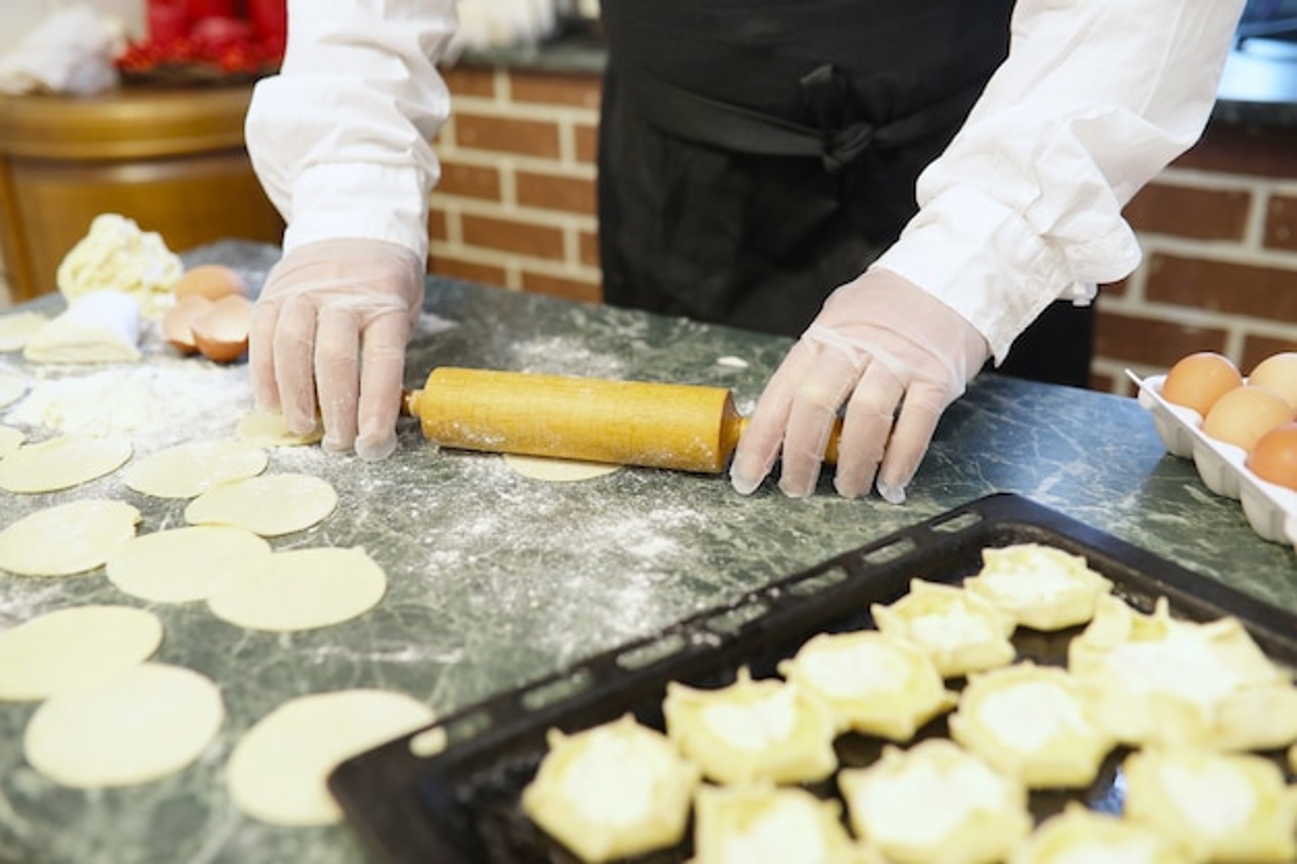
Edge to edge, how wide is the wooden rolling pin at <581, 417>? Measure in metres.

0.047

how wide the white latex glove at <873, 386> is? Measure in metres.

0.100

Estimate the physical length of the dough at <313, 751> from the picture. Measure in metres.

0.096

The dough at <313, 751> is how far from the camera? Measure in metres.

0.869

Depth of the brown egg at <1246, 415> from the viewer? Measure in metres.

1.041

